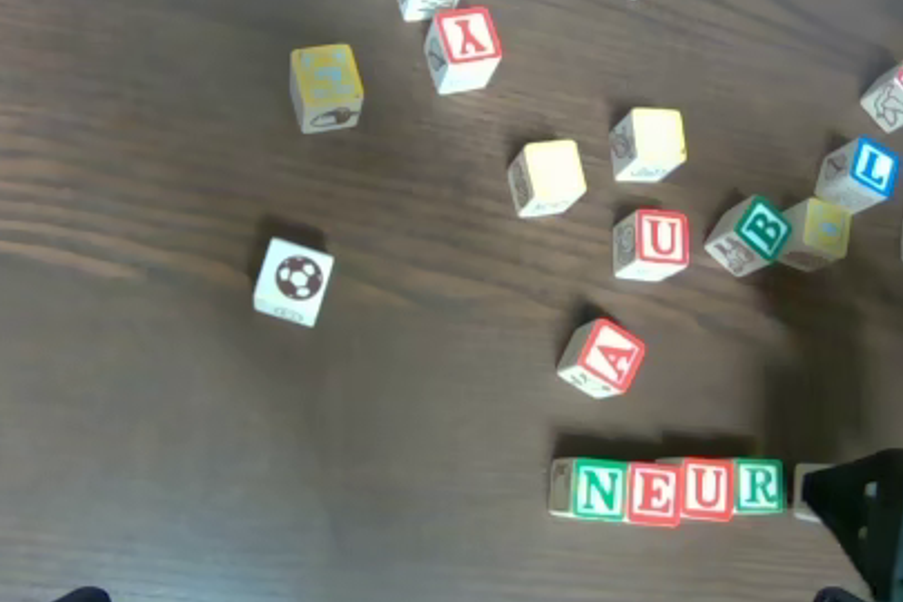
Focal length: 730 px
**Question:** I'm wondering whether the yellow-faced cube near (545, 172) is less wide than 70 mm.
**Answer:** Yes

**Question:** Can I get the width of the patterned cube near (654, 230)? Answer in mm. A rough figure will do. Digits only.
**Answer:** 39

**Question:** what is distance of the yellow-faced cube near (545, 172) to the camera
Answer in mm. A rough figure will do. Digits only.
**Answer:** 375

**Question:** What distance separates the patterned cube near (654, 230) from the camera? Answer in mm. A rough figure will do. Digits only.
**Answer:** 388

